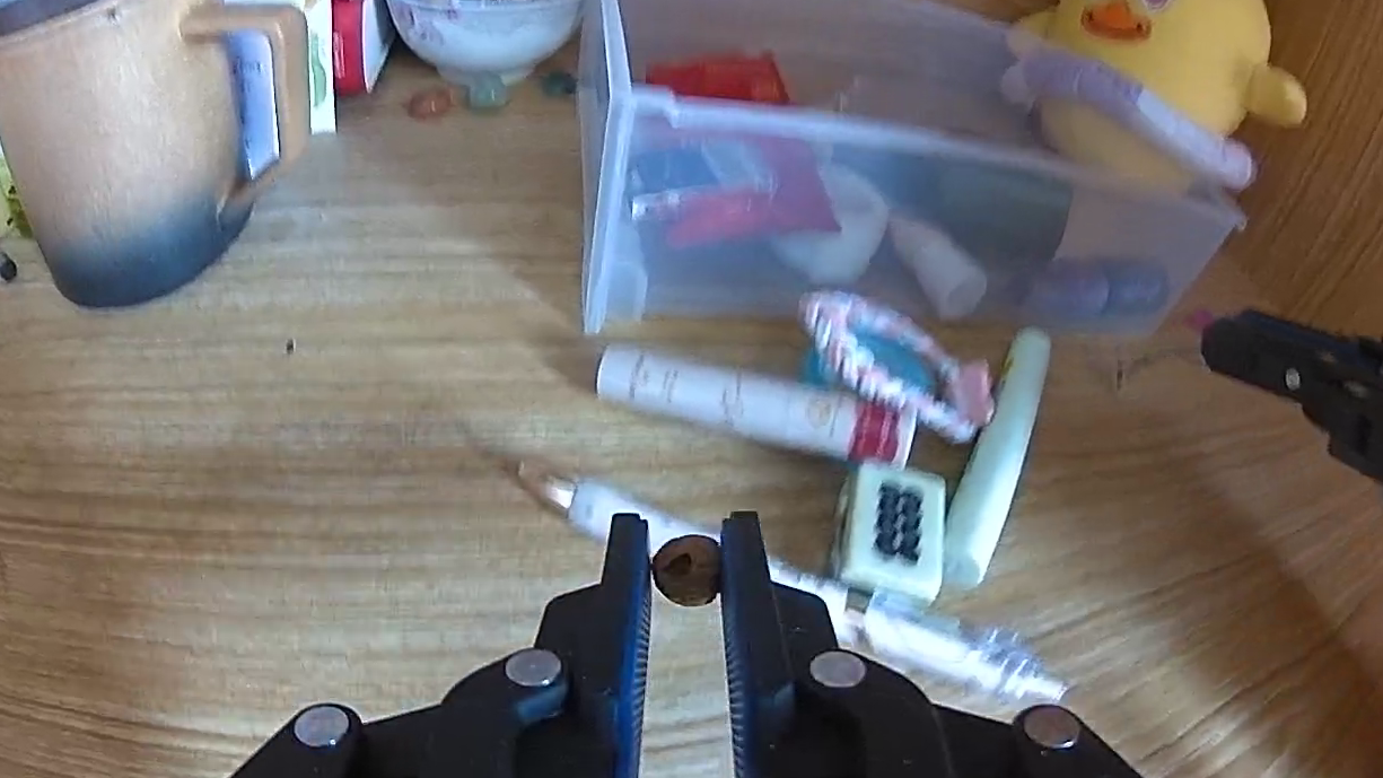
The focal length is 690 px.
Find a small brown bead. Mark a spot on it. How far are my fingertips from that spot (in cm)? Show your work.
Where the fingertips would meet: pixel (686, 542), depth ≈ 13.1 cm
Small brown bead: pixel (686, 571), depth ≈ 11.2 cm
Ahead = object depth − fingertip depth = 11.2 − 13.1 = -1.9 cm
Right of the fingertips ≈ 0.0 cm
Down from the fingertips ≈ 0.0 cm
Straight-line distance = √(ahead² + right² + down²) = √((-1.9)² + 0.0² + 0.0²) = 1.9 cm
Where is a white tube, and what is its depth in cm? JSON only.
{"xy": [746, 400], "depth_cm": 17.3}
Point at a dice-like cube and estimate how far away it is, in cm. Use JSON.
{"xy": [893, 535], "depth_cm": 15.7}
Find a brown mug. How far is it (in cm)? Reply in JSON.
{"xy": [125, 106], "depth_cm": 13.3}
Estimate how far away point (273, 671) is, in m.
0.12
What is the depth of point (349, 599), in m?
0.14
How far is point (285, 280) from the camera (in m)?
0.20
